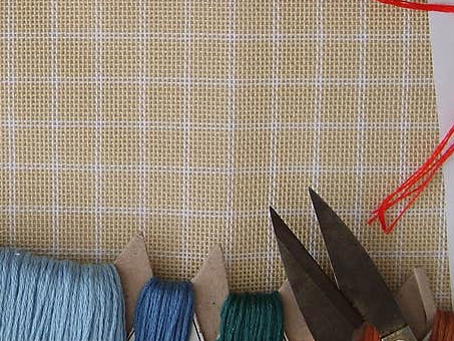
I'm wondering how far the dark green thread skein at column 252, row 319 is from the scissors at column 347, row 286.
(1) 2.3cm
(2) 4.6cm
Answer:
(1)
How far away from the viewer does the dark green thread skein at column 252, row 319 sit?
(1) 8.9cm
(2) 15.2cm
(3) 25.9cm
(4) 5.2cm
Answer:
(3)
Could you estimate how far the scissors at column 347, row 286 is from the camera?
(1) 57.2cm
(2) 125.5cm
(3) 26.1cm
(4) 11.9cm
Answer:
(3)
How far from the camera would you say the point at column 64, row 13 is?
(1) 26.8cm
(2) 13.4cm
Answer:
(1)
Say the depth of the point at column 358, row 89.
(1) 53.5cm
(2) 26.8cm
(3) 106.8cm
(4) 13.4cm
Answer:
(2)
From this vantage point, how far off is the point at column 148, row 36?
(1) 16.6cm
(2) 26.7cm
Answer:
(2)
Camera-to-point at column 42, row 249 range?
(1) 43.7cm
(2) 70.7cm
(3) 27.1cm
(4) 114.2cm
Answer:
(3)
